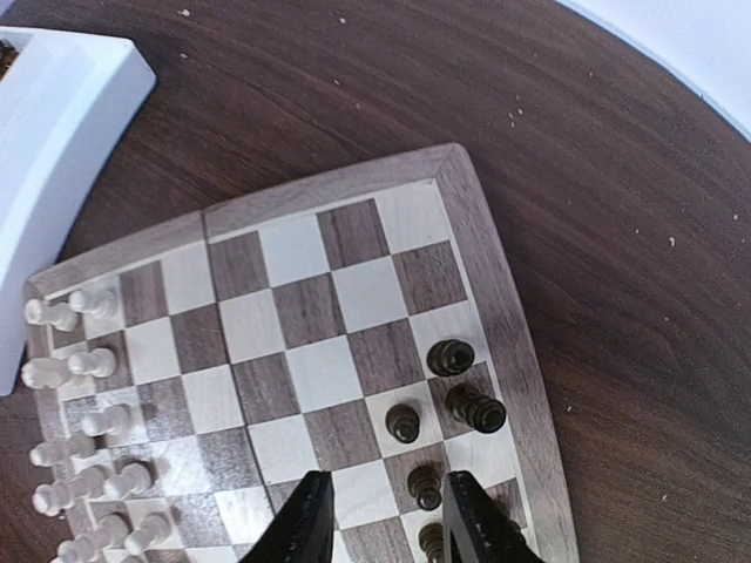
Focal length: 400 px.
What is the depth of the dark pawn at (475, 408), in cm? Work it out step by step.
True span ≈ 1.3 cm
Opposite edges: (467, 424), (484, 394)
Span in the image = √((484 − 467)² + (424 − 394)²) = 34 px
Depth = focal length × true span ÷ span in the image = 400 × 1.3 ÷ 34 = 15.3 cm
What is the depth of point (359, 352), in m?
0.182
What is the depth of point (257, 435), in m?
0.173
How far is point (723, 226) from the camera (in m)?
0.226
